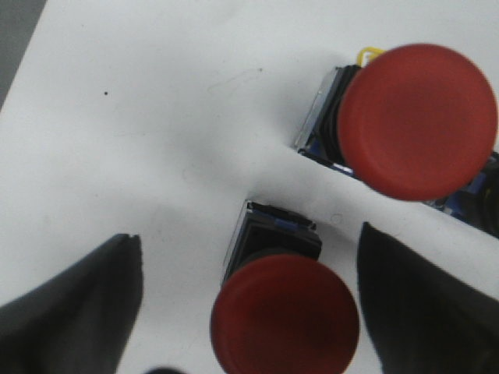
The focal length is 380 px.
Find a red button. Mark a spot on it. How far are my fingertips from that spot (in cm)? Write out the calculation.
Where the fingertips would meet: pixel (248, 280), depth ≈ 11.6 cm
Red button: pixel (418, 114), depth ≈ 8.9 cm
Ahead = object depth - fingertip depth = 8.9 - 11.6 = -2.7 cm
Right of the fingertips ≈ 3.9 cm
Down from the fingertips ≈ -4.6 cm
Distance = sqrt(ahead^2 + right^2 + down^2) = sqrt((-2.7)^2 + 3.9^2 + (-4.6)^2) = 6.6 cm
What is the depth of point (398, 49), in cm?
9.1
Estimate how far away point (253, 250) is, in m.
0.135
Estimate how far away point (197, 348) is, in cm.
17.5
